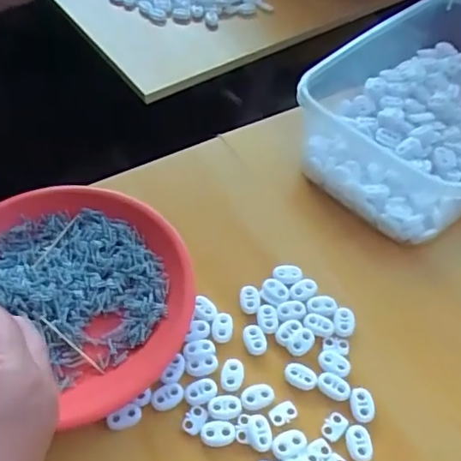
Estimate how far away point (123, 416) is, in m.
0.339
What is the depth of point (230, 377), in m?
0.356
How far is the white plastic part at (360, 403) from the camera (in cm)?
34.7
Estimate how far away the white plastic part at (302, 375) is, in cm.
36.0
